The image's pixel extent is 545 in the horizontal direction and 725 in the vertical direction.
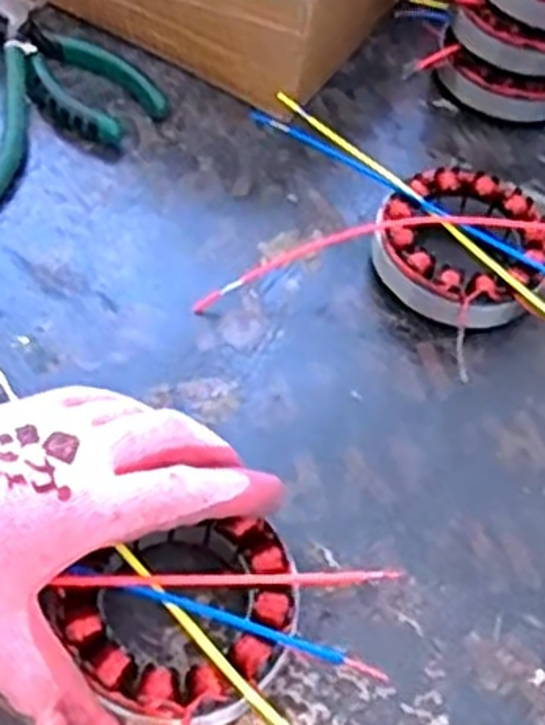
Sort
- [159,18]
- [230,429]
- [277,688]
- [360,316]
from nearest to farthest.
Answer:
[277,688] < [230,429] < [360,316] < [159,18]

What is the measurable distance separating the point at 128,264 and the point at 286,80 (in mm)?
140

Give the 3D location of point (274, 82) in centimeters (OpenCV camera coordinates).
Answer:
(0.1, -15.5, 53.8)

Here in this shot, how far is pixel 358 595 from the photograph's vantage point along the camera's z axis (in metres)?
0.406

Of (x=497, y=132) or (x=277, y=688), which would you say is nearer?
(x=277, y=688)

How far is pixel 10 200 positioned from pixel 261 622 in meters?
0.257

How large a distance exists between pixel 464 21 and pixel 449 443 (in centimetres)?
24.8

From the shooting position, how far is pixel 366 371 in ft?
1.536

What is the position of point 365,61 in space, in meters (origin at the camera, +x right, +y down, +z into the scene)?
(0.057, -0.186, 0.600)

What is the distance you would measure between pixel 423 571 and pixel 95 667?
138mm

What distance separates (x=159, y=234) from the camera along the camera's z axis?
1.640 feet

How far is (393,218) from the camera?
0.481 m

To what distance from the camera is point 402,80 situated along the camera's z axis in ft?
1.926

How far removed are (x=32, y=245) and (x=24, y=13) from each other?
152 mm

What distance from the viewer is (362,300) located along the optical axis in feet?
1.605

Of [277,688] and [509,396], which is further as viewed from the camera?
[509,396]

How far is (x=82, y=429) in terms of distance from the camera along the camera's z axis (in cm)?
35.6

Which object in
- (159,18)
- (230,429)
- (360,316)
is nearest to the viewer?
(230,429)

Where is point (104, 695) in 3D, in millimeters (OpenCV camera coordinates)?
(-56, 111, 349)

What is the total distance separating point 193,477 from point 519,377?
0.618 feet

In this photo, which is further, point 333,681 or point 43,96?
point 43,96

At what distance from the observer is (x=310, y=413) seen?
0.453 m

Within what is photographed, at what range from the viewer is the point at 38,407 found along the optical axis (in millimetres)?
368
